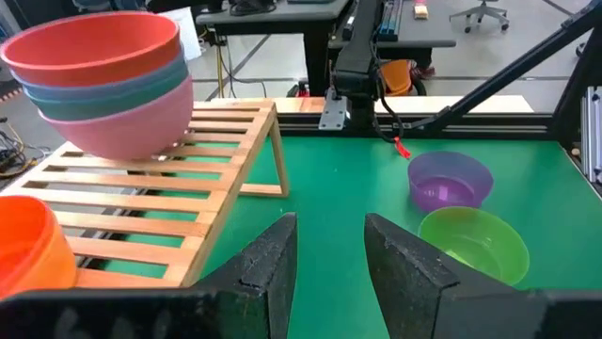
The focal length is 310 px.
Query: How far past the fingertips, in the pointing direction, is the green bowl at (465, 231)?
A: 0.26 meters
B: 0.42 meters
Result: A: 0.26 meters
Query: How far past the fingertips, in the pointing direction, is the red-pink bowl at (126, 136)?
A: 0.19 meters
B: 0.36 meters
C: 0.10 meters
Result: A: 0.19 meters
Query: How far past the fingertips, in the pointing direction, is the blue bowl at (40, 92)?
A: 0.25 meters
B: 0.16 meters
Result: B: 0.16 meters
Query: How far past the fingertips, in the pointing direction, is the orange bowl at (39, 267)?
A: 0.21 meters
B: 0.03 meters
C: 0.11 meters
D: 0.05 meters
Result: D: 0.05 meters
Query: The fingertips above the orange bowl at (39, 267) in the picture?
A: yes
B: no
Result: A: yes
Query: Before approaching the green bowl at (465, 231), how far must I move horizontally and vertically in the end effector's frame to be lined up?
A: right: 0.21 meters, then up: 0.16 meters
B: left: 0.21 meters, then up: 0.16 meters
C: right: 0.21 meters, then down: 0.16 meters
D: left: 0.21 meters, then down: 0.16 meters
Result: C: right: 0.21 meters, then down: 0.16 meters
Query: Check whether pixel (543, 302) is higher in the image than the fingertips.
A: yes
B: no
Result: B: no
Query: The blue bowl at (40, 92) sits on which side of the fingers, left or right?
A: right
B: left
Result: B: left
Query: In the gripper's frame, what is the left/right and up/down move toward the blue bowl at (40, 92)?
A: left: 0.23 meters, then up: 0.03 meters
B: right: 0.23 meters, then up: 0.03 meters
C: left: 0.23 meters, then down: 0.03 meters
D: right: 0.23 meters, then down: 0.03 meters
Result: A: left: 0.23 meters, then up: 0.03 meters
